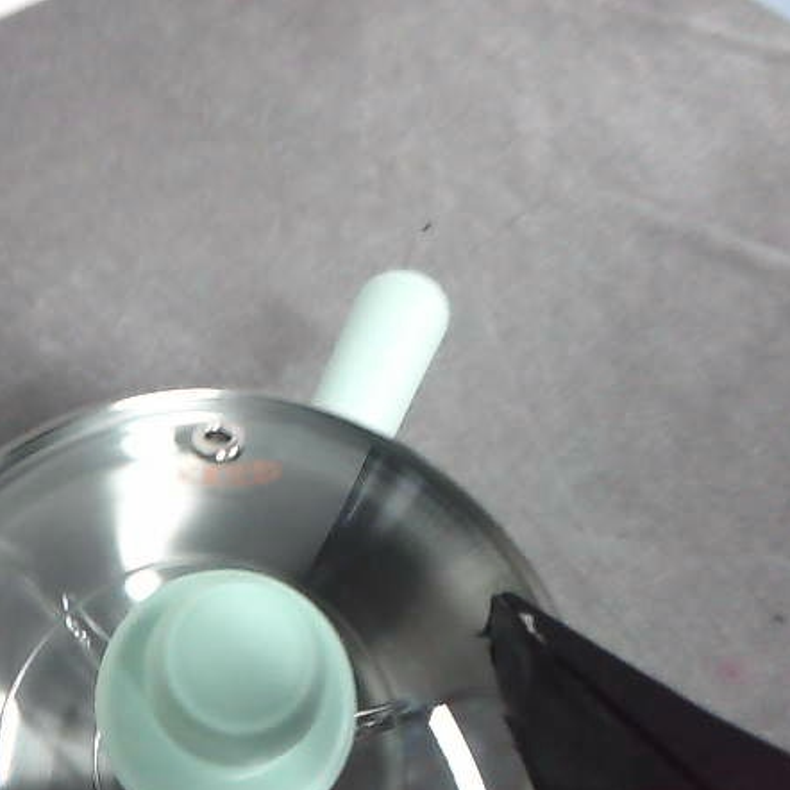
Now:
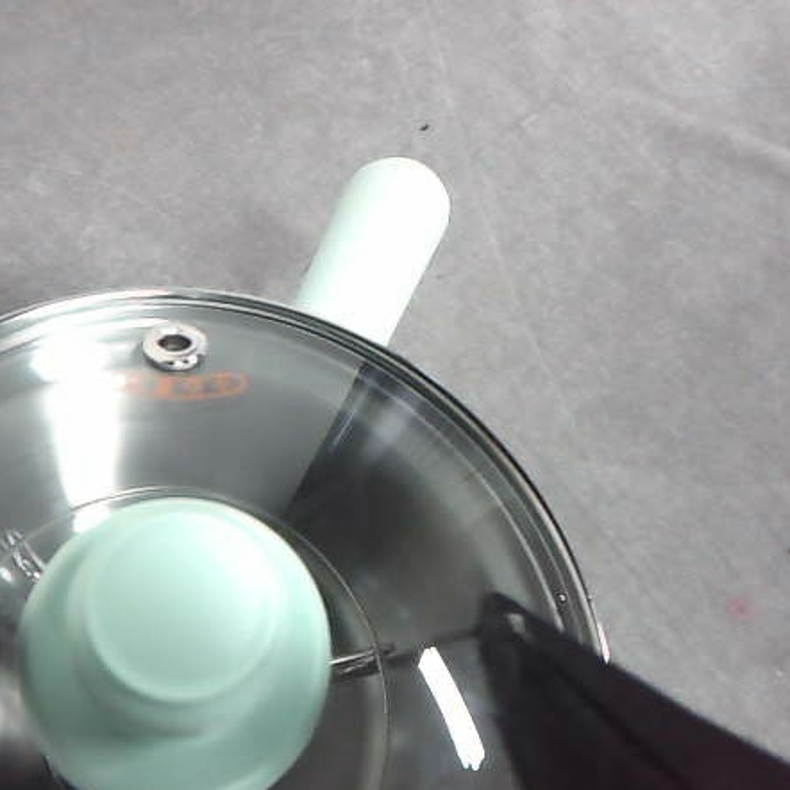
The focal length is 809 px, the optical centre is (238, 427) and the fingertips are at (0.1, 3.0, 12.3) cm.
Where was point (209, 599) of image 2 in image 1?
[264, 653]
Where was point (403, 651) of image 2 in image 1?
[415, 708]
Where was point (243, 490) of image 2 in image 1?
[272, 561]
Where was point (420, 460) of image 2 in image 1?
[426, 534]
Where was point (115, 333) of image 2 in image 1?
[168, 429]
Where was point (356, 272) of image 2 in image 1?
[368, 371]
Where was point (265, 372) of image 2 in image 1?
[294, 460]
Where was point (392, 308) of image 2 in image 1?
[400, 402]
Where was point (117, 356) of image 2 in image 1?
[169, 448]
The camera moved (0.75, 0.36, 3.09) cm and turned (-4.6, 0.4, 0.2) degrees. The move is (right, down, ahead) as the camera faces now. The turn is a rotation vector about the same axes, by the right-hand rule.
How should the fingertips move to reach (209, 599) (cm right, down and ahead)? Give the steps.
Match in image 1: (264, 653)
Lens distortion: small
With the camera's turn undone = (264, 653) rotated by (4.6, -0.4, -0.2) degrees = (259, 584)
Parallax in x = 259 - 209 = 50 px
Pixels from centre = 259 - 238 = 21 px
Depth = (focal length * move right - pixels from centre * move ahead) / parallax = (809 * 0.75 - 21 * 3.09) / 50 = (606.75 - 64.89) / 50 = 541.86 / 50 = 10.8 cm
Right of the camera = (x - centre x) * depth / focal length = (209 - 238) * 10.8 / 809 = -0.4 cm
Down from the camera = (y - centre y) * depth / focal length = (599 - 427) * 10.8 / 809 = 2.3 cm
From the fingertips = (right, down, depth) - fingertips = (-0.4, 2.3, 10.8) - (0.1, 3.0, 12.3) = (-0.5, -0.7, -1.5) cm
Between the fingers? maybe
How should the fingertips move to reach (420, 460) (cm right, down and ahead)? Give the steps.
Match in image 1: (426, 534)
Lens distortion: small
With the camera's turn undone = (426, 534) rotated by (4.6, -0.4, -0.2) degrees = (419, 468)
Parallax in y = 468 - 460 = 8 px, too small to triangulate
Estimated depth: about 16.9 cm
Right of the camera = (x - centre x) * depth / focal length = (420 - 238) * 16.9 / 809 = 3.8 cm
Down from the camera = (y - centre y) * depth / focal length = (460 - 427) * 16.9 / 809 = 0.7 cm
From the fingertips = (right, down, depth) - fingertips = (3.8, 0.7, 16.9) - (0.1, 3.0, 12.3) = (3.7, -2.3, 4.6) cm
Between the fingers? no
